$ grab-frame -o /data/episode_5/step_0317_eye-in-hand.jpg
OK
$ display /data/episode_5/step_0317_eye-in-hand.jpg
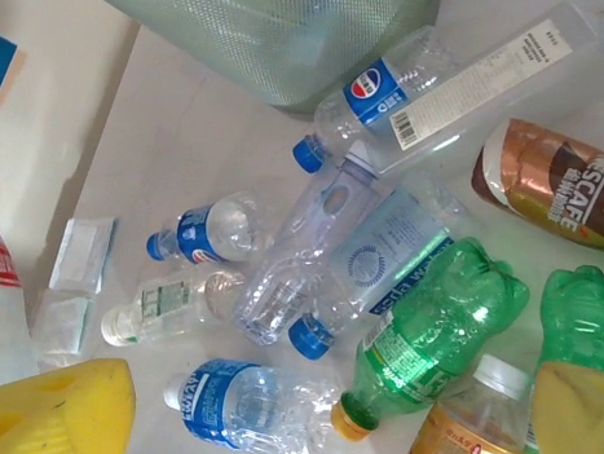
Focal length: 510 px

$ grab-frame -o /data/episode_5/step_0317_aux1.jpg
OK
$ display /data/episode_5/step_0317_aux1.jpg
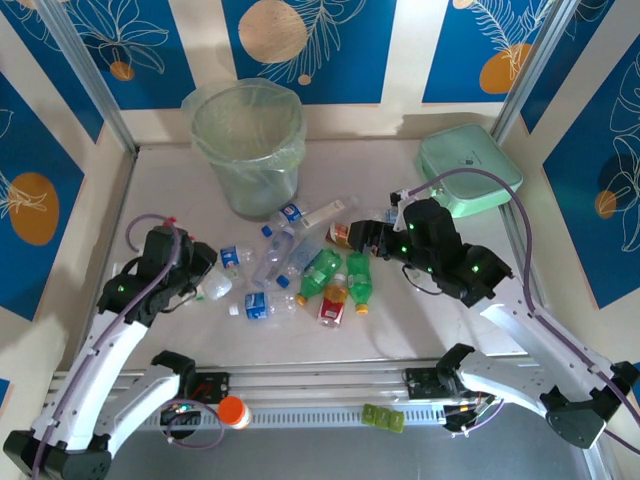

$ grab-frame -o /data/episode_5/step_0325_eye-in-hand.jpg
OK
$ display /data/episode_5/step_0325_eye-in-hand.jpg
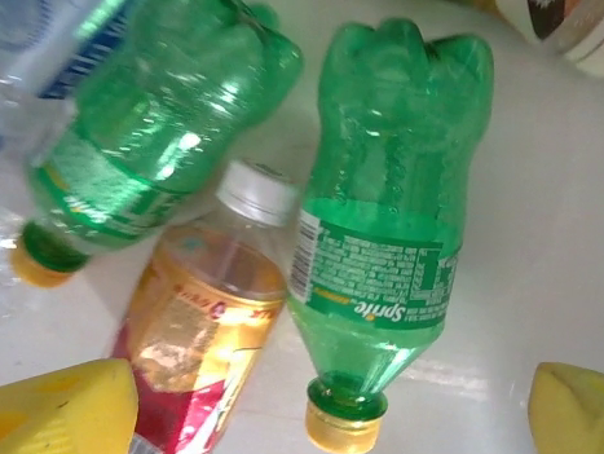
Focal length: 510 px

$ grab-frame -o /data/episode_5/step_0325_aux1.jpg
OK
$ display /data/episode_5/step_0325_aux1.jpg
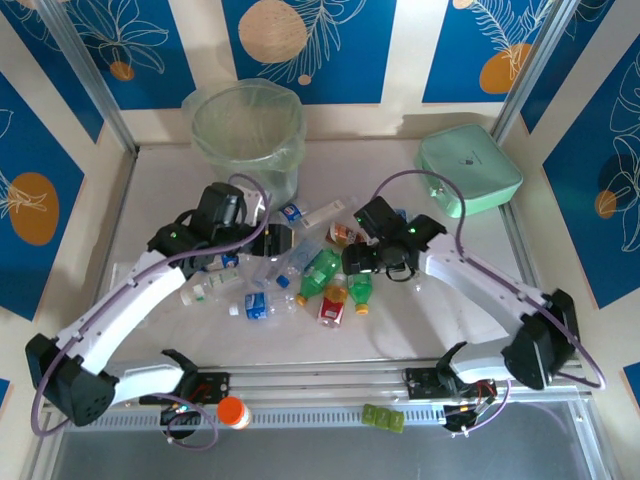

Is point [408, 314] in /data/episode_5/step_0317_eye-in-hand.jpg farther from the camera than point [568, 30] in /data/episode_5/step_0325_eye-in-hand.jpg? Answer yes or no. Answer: yes
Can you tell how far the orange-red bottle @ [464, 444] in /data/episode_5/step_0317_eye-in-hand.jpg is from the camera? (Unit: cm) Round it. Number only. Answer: 28
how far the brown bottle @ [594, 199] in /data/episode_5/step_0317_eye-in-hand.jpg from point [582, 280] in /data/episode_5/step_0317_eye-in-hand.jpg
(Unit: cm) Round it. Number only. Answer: 5
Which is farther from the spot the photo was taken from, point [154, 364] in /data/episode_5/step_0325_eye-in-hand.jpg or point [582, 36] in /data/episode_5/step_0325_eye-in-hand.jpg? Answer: point [154, 364] in /data/episode_5/step_0325_eye-in-hand.jpg
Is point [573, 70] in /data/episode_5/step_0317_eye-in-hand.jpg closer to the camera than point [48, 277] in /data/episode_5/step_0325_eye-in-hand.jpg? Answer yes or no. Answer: no
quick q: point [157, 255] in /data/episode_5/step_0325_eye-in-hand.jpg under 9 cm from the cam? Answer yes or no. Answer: no
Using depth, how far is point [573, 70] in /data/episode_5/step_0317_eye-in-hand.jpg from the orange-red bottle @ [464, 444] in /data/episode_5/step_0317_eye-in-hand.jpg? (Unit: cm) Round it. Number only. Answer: 24
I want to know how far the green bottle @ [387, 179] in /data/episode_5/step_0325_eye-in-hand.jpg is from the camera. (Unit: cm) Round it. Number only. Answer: 17
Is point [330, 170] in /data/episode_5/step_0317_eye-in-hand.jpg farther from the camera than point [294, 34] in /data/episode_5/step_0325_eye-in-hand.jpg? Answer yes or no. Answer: yes
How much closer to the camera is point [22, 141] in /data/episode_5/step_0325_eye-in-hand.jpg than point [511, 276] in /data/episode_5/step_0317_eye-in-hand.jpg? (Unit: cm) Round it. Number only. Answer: 8
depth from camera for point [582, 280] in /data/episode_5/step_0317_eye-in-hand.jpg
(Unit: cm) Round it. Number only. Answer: 27
